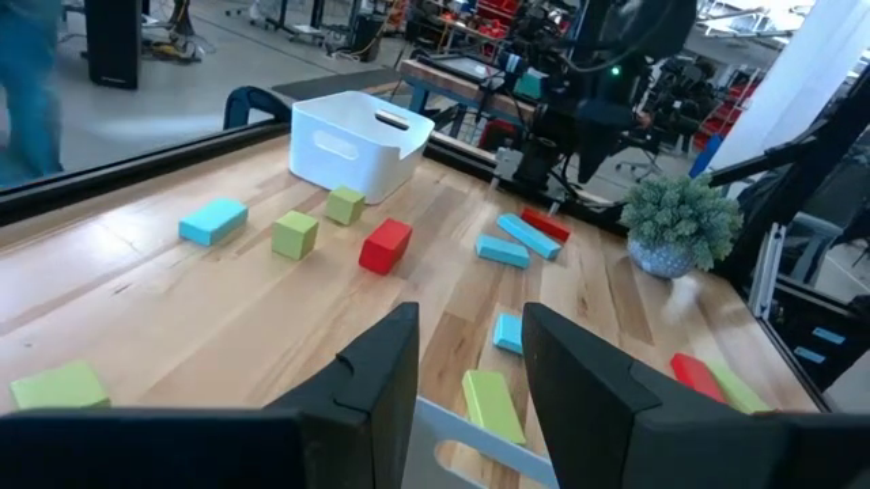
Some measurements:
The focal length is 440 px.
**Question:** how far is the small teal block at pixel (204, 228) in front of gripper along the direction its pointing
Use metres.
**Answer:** 0.249 metres

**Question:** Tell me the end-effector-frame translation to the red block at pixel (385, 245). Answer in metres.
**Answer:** left: 0.060 metres, then down: 0.080 metres, then forward: 0.285 metres

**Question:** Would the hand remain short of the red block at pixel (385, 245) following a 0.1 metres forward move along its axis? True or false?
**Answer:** true

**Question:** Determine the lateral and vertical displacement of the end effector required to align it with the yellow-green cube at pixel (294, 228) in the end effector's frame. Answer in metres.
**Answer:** left: 0.135 metres, then down: 0.058 metres

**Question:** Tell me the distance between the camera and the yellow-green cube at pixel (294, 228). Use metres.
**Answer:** 0.380 metres

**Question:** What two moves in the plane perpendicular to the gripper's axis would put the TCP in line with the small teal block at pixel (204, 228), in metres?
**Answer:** left: 0.204 metres, then down: 0.053 metres

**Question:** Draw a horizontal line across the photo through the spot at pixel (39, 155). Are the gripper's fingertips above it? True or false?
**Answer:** false

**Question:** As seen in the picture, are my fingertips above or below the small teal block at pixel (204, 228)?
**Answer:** below

